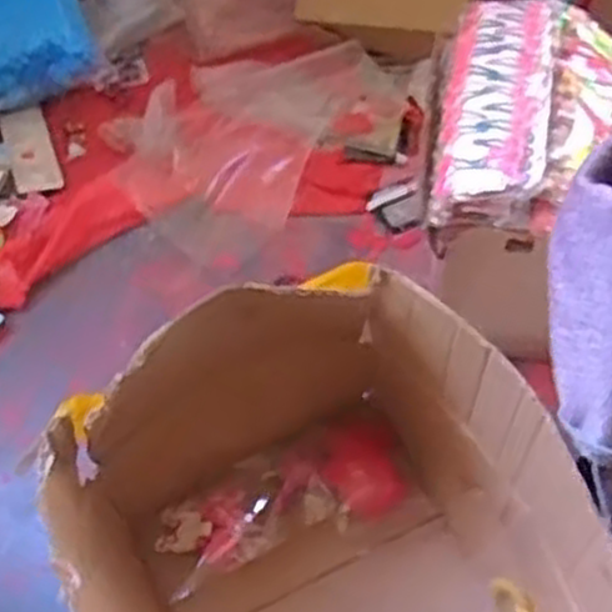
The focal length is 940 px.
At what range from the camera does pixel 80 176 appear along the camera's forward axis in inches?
44.57

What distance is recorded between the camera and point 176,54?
49.25 inches

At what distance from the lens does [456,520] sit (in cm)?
85.7

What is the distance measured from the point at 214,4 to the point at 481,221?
2.015 ft

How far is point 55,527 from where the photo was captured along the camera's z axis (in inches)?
24.37

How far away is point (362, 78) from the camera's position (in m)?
1.14

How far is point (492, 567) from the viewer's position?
820 mm

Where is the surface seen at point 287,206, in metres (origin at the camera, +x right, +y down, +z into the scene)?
(-0.019, -0.112, 1.107)

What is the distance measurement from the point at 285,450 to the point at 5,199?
455 mm

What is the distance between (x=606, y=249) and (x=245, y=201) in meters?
0.73

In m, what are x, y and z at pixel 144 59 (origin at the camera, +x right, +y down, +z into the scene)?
(-0.201, -0.307, 1.235)

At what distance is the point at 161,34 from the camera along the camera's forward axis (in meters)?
1.25

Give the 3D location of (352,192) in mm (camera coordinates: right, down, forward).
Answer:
(57, -131, 1127)

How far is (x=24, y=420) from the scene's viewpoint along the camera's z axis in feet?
3.18

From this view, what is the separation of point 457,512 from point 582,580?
0.22m

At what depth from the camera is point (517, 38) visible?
0.85 m

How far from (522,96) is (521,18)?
0.321 feet

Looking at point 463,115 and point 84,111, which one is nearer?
point 463,115

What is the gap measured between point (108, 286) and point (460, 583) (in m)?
0.52
